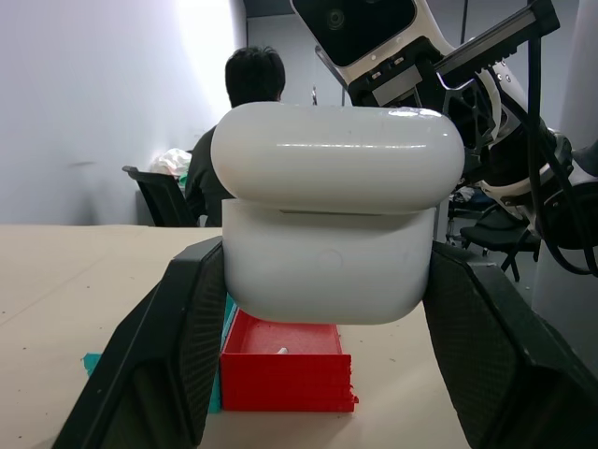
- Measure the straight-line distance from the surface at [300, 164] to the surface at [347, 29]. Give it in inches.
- Approximately 4.3 in.
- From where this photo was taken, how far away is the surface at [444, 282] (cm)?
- About 8.3 cm from the camera.
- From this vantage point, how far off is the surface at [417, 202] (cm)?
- About 7.7 cm from the camera.
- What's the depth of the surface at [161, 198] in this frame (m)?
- It's about 1.161 m away.
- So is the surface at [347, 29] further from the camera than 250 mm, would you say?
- no
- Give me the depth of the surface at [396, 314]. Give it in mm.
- Somewhere near 86 mm.
